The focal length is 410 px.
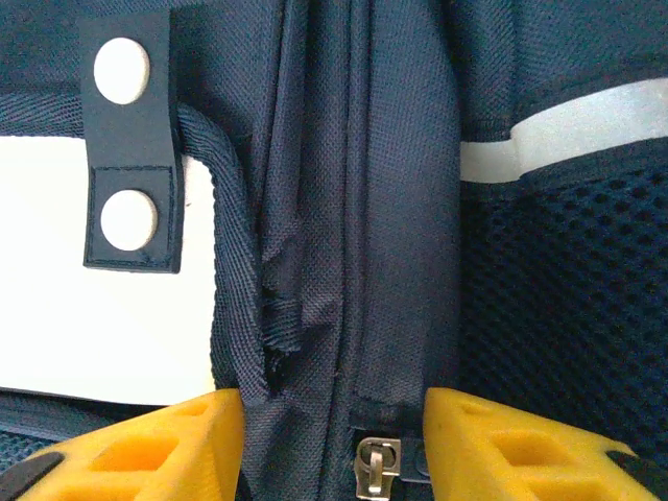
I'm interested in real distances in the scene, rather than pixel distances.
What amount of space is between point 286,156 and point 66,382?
7.9cm

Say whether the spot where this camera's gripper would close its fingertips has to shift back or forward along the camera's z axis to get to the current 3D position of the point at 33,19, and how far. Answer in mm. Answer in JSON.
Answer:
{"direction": "forward", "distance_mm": 22}

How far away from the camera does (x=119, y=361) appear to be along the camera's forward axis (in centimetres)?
9.9

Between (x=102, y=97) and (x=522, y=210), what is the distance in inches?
3.94

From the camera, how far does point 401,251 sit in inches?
3.54

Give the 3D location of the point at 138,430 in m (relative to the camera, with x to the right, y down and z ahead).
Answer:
(-0.034, 0.031, 0.071)

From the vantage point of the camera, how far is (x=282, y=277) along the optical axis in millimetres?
89

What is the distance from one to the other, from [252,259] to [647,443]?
0.089 metres

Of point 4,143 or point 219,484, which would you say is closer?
point 219,484

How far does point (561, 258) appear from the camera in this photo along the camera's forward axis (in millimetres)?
91

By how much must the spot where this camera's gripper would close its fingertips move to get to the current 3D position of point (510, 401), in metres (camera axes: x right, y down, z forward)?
(0.042, 0.000, 0.006)

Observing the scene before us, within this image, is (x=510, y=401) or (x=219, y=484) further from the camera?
(x=510, y=401)

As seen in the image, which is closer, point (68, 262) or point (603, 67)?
point (603, 67)

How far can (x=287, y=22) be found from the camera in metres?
0.086

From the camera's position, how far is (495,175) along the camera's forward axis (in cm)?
9.9

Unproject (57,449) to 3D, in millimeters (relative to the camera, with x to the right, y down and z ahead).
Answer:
(-44, 31, 65)

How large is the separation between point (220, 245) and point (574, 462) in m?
0.075

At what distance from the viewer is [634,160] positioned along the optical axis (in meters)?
0.083

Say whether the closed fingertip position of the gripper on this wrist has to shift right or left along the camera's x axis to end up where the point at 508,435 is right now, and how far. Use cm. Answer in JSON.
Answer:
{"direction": "right", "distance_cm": 3.0}

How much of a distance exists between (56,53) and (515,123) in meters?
0.122

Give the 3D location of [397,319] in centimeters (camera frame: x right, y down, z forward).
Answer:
(1.4, 1.4, 9.1)

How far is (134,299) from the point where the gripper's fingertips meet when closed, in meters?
0.055

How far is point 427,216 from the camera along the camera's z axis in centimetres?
8.9

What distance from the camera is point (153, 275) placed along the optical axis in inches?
3.79

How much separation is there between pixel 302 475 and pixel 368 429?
0.062 feet
